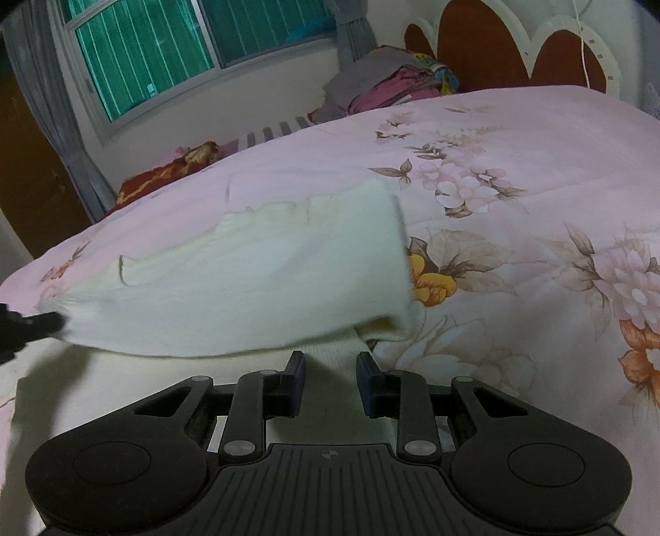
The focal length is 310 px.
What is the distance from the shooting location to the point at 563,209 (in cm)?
19.7

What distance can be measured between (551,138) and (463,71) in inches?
44.82

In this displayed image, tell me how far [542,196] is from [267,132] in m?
1.611

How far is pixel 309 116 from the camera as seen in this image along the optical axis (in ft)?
5.192

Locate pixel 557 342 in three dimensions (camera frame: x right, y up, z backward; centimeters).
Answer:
(12.0, -3.0, -13.0)

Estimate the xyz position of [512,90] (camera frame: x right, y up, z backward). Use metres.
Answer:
(0.378, 0.408, -0.463)

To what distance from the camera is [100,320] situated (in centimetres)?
23.7

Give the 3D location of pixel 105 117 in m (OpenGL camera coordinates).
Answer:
(-1.420, 1.062, -1.330)

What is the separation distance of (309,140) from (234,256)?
260 millimetres

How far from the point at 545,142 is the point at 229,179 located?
41.7cm

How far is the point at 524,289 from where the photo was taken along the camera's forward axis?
0.162 m

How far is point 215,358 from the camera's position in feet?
0.572

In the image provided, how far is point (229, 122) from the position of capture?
159.4 cm

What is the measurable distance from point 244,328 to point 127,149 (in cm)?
200.9

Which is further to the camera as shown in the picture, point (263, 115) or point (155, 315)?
point (263, 115)

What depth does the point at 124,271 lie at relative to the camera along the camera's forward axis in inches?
11.49

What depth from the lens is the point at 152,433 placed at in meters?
0.055

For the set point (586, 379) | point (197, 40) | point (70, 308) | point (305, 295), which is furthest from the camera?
point (197, 40)

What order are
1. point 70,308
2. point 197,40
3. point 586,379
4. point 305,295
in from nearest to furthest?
point 586,379 → point 305,295 → point 70,308 → point 197,40

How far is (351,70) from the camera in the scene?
129.1cm

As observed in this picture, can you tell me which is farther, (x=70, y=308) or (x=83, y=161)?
(x=83, y=161)

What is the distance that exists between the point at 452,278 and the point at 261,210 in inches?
7.66
